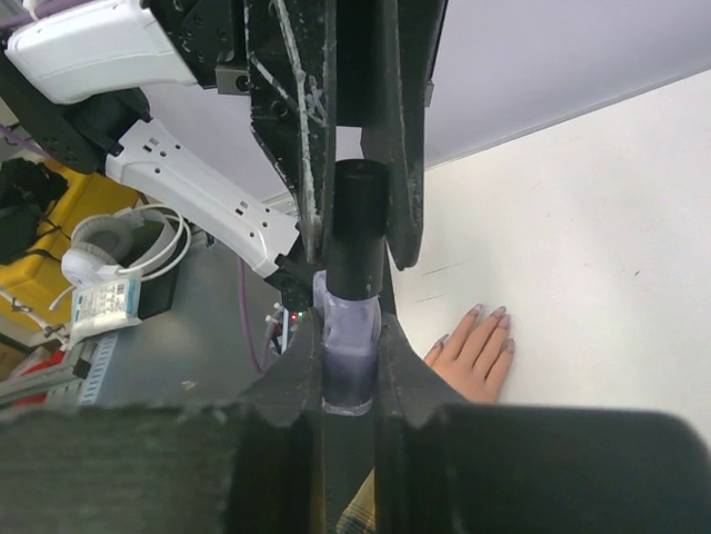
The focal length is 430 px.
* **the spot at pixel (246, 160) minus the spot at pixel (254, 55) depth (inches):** 24.4
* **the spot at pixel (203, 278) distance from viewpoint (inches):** 29.8
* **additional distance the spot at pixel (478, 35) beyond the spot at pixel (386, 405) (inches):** 21.8
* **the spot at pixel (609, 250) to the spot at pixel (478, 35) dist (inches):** 14.4
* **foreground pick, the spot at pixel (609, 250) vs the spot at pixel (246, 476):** spot at pixel (246, 476)
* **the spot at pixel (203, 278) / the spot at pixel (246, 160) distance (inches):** 8.6
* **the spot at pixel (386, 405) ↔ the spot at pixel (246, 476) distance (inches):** 1.9
